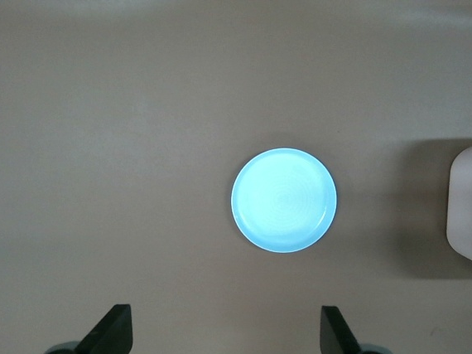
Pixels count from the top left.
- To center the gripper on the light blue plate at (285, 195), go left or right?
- right
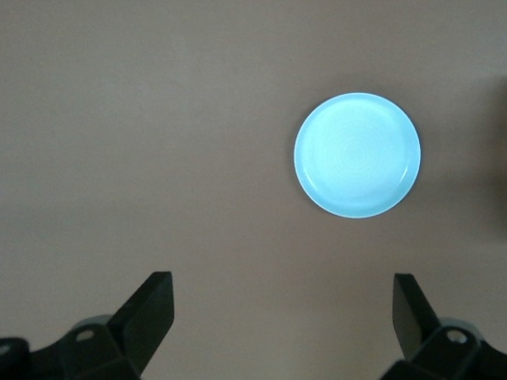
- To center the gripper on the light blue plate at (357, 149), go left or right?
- right
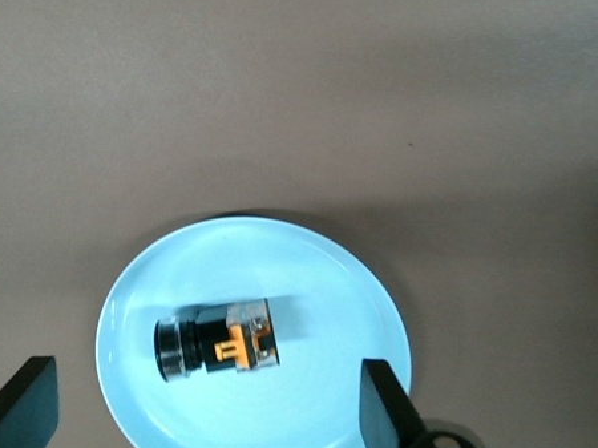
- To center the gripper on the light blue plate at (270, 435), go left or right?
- right
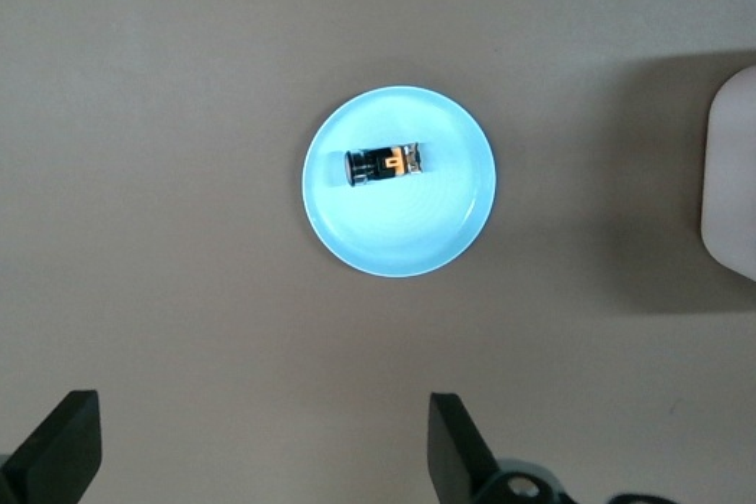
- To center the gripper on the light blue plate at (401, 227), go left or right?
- right
